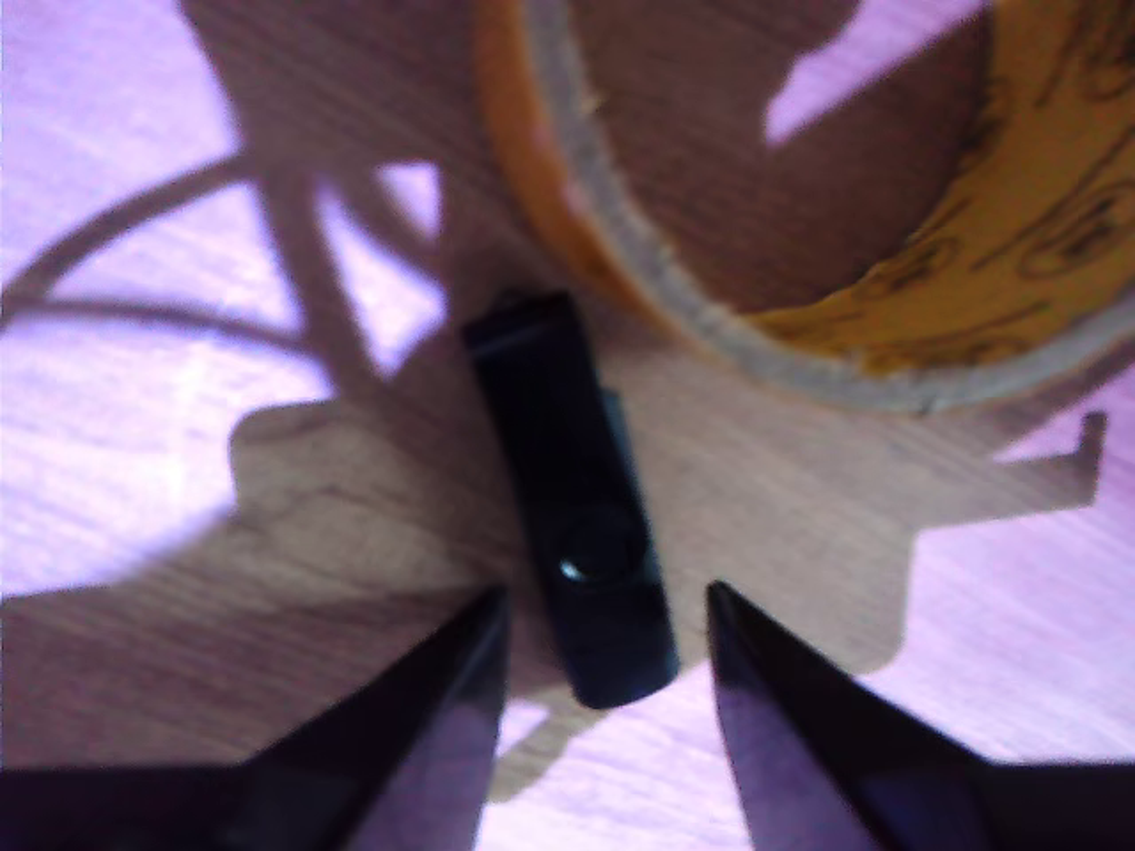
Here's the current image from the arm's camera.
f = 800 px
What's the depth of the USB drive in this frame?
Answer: 12.2 cm
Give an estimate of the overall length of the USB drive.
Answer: 6.9 cm
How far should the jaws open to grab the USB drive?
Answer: 1.8 cm
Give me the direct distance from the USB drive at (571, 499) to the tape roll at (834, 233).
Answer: 6.1 cm
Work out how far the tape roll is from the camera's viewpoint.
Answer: 13.1 cm
